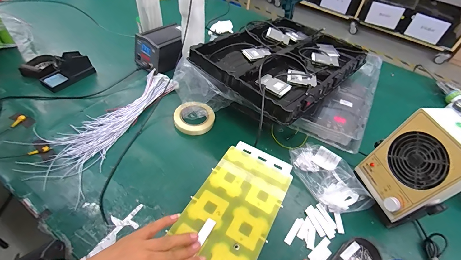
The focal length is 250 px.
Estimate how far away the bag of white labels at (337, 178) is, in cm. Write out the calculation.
Edges: (305, 144), (358, 211)
Real span ≈ 22.0 cm
Apparent span = sqrt((358 - 305)^2 + (211 - 144)^2) = 85 px
Distance = focal length * real span / apparent span = 250 * 22.0 / 85 = 64.7 cm
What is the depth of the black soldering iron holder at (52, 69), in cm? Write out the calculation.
Edges: (18, 68), (95, 71)
Real span ≈ 25.8 cm
Apparent span = sqrt((95 - 18)^2 + (71 - 68)^2) = 77 px
Distance = focal length * real span / apparent span = 250 * 25.8 / 77 = 83.8 cm
